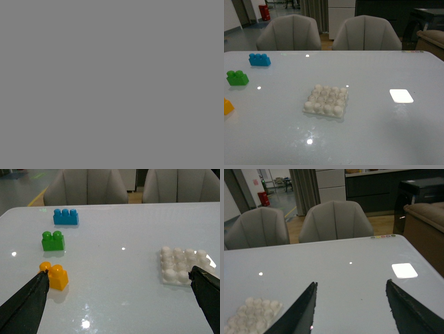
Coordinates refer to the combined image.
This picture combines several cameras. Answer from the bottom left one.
**how far is the yellow block at (55, 275) in front of gripper along the direction its pointing**
Approximately 21.7 centimetres.

**Where does the yellow block at (55, 275) sit, left or right, with respect to the gripper?**
Left.

**Does the robot need to move its hand up or down, as its camera sees things, to point at the yellow block at (55, 275)?**
Down.

